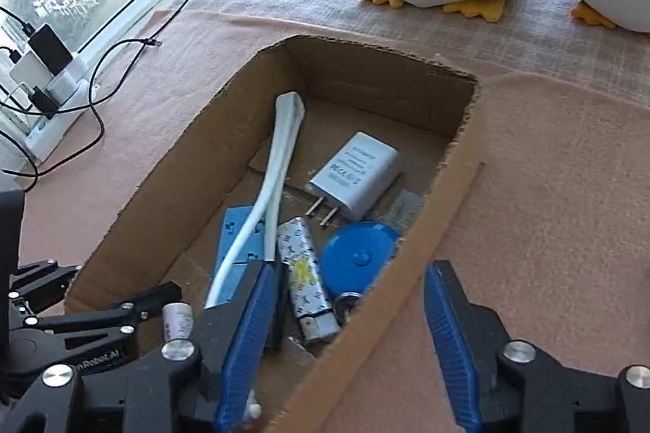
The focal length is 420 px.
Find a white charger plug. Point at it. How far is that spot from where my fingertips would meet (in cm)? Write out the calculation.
Where the fingertips would meet: at (351, 280), depth: about 12.9 cm
White charger plug: at (356, 176), depth: about 24.5 cm
Ahead = object depth - fingertip depth = 24.5 - 12.9 = 11.6 cm
Right of the fingertips: about 0.4 cm
Down from the fingertips: about -3.0 cm
Distance = sqrt(ahead^2 + right^2 + down^2) = sqrt(11.6^2 + 0.4^2 + (-3.0)^2) = 12.0 cm
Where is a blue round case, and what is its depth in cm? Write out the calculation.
Pixel: (356, 255)
Edges: (327, 292), (378, 222)
Span in the image = sqrt((378 - 327)^2 + (292 - 222)^2) = 87 px
Real span: about 4.9 cm
Depth = focal length * real span / span in the image = 420 * 4.9 / 87 = 23.7 cm
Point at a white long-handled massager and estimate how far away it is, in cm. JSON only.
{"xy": [277, 167], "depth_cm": 27.1}
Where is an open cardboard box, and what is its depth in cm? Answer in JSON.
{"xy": [454, 167], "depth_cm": 20.3}
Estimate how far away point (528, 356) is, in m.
0.07
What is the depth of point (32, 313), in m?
0.19
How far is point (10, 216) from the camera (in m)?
0.14
